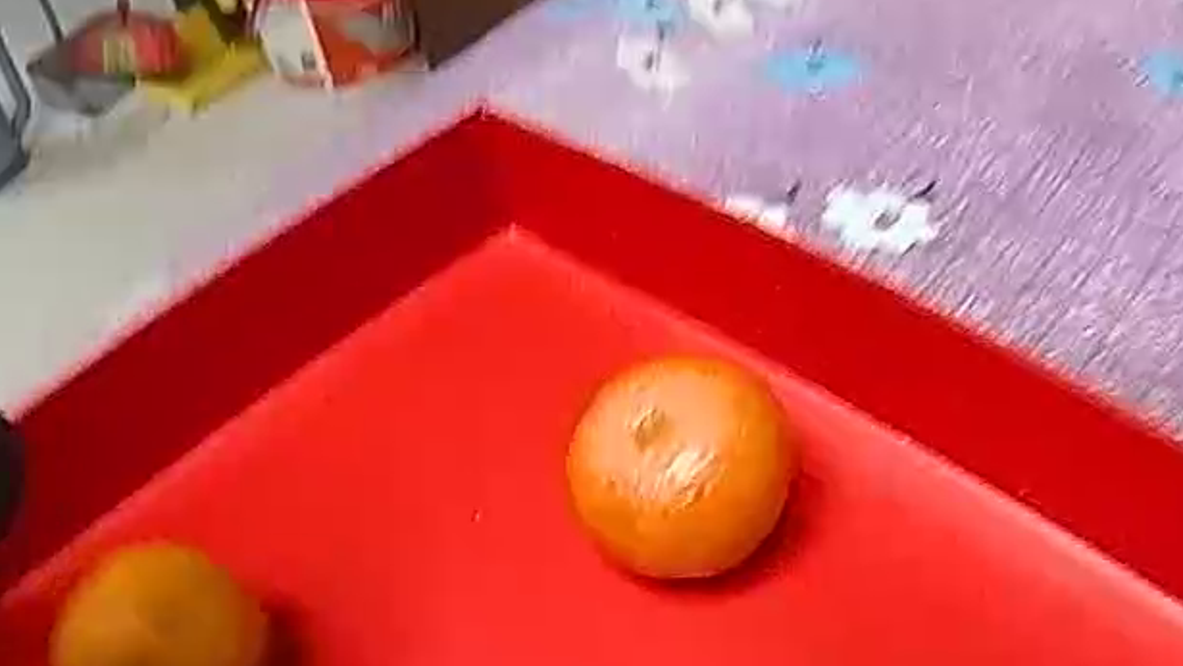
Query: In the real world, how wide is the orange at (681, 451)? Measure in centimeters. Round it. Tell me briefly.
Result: roughly 4 centimetres
